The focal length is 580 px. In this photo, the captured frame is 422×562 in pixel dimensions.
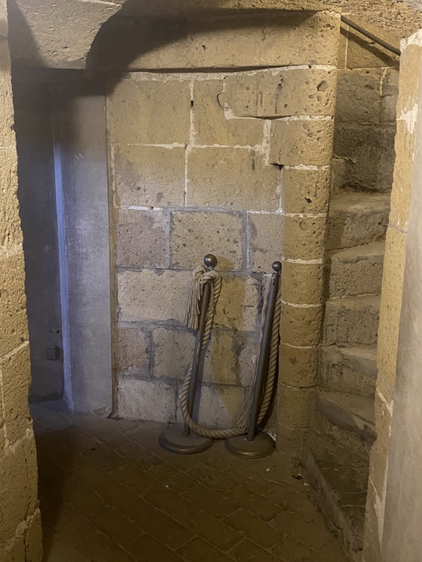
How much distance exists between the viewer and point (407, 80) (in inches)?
71.9

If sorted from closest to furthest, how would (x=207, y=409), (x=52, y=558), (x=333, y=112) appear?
(x=52, y=558) → (x=333, y=112) → (x=207, y=409)

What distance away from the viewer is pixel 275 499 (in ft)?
10.0

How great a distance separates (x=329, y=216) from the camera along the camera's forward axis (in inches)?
132

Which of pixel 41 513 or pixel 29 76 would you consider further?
pixel 29 76

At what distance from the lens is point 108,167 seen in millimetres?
3527

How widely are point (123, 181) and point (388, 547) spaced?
2.46 meters

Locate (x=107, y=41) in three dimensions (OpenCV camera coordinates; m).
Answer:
(-0.58, -1.34, 3.24)

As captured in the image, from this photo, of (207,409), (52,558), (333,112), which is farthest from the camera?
(207,409)

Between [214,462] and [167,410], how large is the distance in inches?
22.6

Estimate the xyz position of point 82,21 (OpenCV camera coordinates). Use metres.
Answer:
(-0.51, -1.03, 2.29)

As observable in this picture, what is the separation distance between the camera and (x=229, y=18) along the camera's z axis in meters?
3.03

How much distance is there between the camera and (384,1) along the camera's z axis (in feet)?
5.40

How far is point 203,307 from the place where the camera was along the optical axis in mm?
3445

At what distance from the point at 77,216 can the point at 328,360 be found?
1771 millimetres

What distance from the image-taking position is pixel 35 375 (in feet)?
13.3

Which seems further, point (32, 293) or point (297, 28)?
point (32, 293)

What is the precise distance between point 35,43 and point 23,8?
24cm

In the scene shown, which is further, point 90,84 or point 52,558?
point 90,84

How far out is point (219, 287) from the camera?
3.53 m

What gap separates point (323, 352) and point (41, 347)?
1944mm

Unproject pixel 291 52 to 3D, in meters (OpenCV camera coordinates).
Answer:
(0.41, -1.17, 2.99)

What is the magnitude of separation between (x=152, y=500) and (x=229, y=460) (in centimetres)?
59
